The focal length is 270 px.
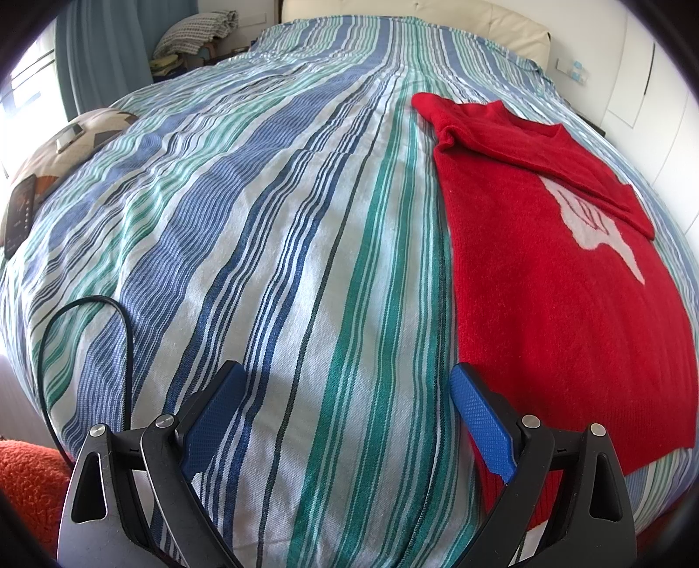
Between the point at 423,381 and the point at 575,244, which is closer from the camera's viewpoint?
the point at 423,381

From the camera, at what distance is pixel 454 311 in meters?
0.123

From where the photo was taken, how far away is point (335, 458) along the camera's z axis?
3.39 inches

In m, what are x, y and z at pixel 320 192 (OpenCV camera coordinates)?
(-0.016, -0.063, 0.167)

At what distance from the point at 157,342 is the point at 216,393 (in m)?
0.053

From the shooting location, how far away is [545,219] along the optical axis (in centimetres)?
16.4

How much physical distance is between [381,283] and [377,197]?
68mm

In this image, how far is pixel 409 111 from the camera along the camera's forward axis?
277mm

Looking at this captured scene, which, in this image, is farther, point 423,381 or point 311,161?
point 311,161

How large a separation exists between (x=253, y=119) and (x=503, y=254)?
11.03 inches

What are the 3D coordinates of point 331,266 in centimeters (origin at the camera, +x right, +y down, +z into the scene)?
(-0.7, -1.2, 13.4)

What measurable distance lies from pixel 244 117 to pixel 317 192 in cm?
18.8

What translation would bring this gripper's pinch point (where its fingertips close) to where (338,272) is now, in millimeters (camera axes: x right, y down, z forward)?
(-3, -43, 2)

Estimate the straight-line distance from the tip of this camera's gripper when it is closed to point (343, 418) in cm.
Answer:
3.8

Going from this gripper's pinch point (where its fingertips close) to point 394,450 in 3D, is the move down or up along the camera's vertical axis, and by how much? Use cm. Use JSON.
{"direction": "down", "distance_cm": 2.6}

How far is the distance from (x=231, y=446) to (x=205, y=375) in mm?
32

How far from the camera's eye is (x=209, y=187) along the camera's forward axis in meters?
0.172

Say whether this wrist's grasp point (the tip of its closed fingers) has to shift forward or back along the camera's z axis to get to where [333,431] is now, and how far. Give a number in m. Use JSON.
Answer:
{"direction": "back", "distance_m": 0.039}

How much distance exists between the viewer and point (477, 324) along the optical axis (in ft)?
0.382

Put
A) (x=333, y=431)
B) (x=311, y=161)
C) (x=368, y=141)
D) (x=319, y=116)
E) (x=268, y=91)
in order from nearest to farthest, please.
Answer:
(x=333, y=431)
(x=311, y=161)
(x=368, y=141)
(x=319, y=116)
(x=268, y=91)

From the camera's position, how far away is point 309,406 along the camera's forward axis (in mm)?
97

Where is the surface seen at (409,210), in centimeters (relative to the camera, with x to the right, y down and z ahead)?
(4.0, -5.0, 16.2)

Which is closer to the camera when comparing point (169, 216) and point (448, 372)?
point (448, 372)

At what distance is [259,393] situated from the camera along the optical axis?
0.324 feet

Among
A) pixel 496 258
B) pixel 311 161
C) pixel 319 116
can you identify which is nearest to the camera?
pixel 496 258

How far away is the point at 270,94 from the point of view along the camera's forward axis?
1.038ft

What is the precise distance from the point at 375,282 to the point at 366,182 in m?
0.084
